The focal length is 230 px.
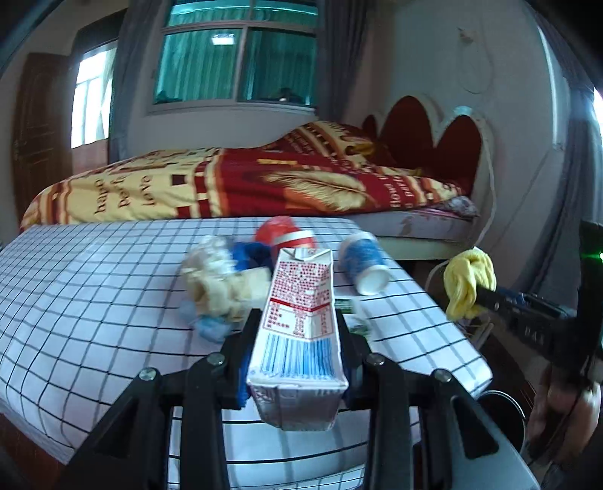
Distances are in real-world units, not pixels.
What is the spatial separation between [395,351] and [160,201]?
2.031ft

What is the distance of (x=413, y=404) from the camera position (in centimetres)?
6.1

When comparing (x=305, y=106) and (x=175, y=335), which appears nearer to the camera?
(x=175, y=335)

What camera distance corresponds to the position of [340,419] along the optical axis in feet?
0.538

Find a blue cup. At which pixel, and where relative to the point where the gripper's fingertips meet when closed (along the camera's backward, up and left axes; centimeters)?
(364,265), offset (-18.3, 2.2, -9.8)

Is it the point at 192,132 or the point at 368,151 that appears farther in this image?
the point at 192,132

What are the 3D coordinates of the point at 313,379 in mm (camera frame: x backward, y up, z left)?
(-71, -42, -6)

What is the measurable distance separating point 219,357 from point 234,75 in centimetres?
223.3

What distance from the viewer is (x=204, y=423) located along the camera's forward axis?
0.044m

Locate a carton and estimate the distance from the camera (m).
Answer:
(300,331), 0.096 m

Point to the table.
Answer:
(75,286)

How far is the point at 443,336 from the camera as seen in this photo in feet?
0.830

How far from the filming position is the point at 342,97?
1.670 meters

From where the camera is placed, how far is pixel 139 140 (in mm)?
1516

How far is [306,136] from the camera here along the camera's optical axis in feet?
4.903

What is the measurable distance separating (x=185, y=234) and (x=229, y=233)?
99mm

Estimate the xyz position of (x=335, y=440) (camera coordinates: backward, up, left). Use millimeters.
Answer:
(-147, -153, -34)

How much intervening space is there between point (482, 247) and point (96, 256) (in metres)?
1.357

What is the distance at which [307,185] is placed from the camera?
625 mm

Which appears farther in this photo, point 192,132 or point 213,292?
point 192,132

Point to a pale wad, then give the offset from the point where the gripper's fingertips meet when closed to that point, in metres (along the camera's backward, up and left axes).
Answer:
[215, 279], offset (-0.085, 0.013, 0.077)
